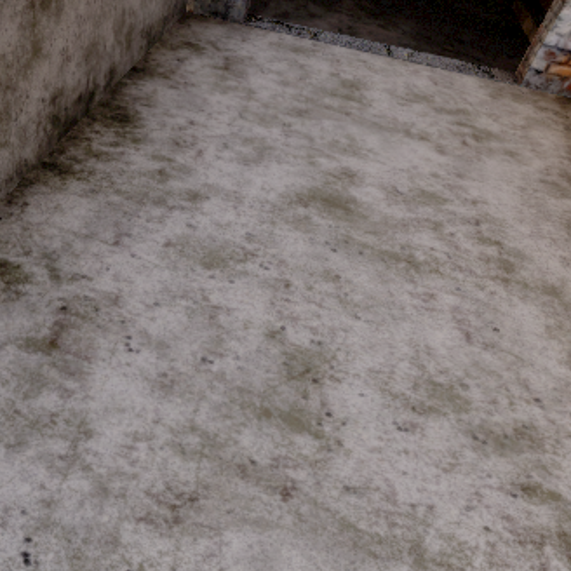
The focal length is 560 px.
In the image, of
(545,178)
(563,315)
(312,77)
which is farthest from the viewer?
(312,77)

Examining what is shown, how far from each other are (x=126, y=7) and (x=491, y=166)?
8.32ft

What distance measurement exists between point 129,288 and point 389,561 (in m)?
1.39

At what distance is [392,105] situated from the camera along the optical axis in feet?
14.5

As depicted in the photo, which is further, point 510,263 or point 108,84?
point 108,84

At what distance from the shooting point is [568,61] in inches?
204

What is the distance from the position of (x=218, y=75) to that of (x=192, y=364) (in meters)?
2.82

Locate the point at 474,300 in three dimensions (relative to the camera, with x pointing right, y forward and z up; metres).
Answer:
(0.83, 2.79, -0.09)

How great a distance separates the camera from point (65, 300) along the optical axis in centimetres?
212

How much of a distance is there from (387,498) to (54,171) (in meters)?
2.21

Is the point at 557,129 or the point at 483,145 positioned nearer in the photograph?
the point at 483,145

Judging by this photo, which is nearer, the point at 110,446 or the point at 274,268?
the point at 110,446

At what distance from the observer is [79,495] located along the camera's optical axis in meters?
1.53

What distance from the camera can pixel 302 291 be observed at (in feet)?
8.30

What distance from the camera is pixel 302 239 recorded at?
112 inches

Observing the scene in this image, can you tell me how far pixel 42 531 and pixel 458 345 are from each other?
1813 mm

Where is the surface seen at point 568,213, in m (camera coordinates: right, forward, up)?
(1.59, 3.69, 0.39)

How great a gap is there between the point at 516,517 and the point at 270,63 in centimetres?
375

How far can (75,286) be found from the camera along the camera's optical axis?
7.19 feet

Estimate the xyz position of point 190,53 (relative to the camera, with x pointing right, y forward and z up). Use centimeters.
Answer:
(-77, 443, 177)

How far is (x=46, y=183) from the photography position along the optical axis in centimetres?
269

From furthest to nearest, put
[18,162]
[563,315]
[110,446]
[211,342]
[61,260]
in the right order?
1. [563,315]
2. [18,162]
3. [61,260]
4. [211,342]
5. [110,446]

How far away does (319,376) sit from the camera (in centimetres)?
216
